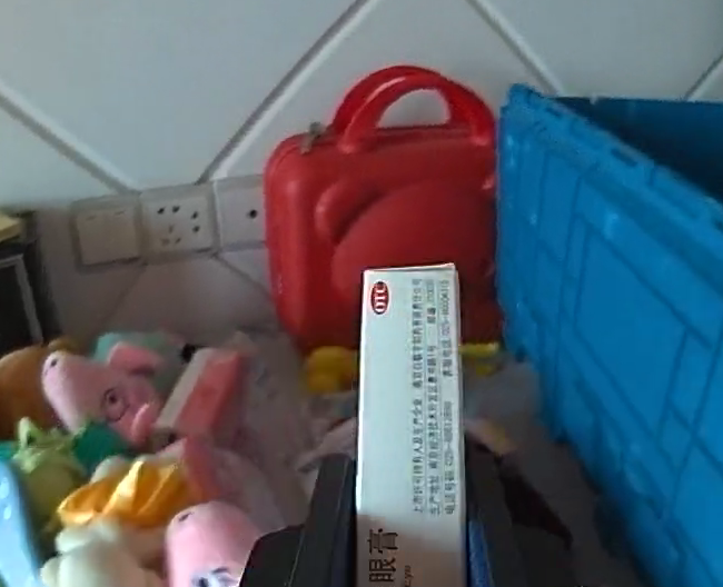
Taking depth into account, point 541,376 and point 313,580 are forty-six centimetres apart.
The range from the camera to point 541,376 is fifty-two centimetres.
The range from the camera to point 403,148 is sixty-four centimetres.
